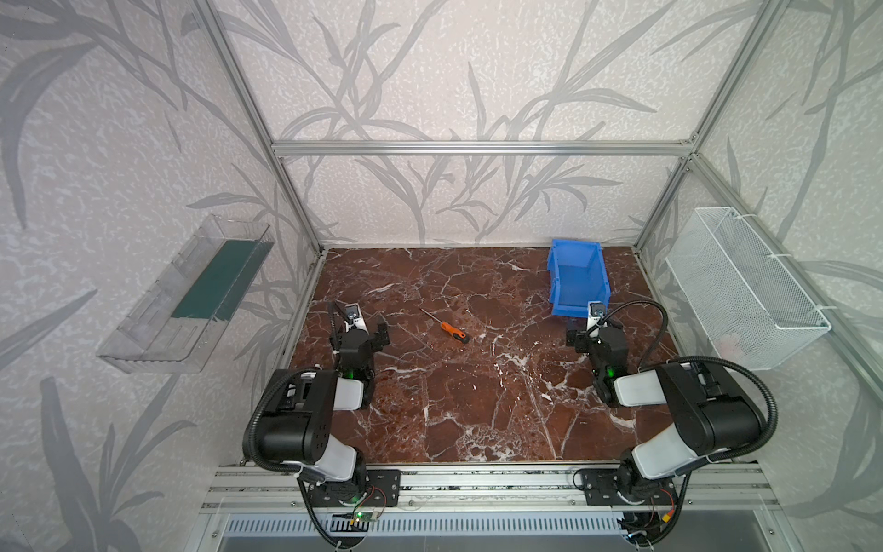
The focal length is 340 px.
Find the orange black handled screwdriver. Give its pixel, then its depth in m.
(455, 333), 0.979 m
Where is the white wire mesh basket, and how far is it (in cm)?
(749, 308), 65.6 cm
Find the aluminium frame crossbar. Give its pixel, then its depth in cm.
(680, 148), 96.0 cm
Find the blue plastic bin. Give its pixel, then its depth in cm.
(577, 274), 114.8 cm
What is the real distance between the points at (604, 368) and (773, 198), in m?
0.53
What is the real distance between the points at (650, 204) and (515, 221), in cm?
45.5
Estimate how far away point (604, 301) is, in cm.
98.4
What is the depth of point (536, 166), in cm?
103.9
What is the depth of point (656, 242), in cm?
119.6
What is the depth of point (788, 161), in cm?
71.6
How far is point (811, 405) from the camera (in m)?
0.67
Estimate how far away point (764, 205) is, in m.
0.77
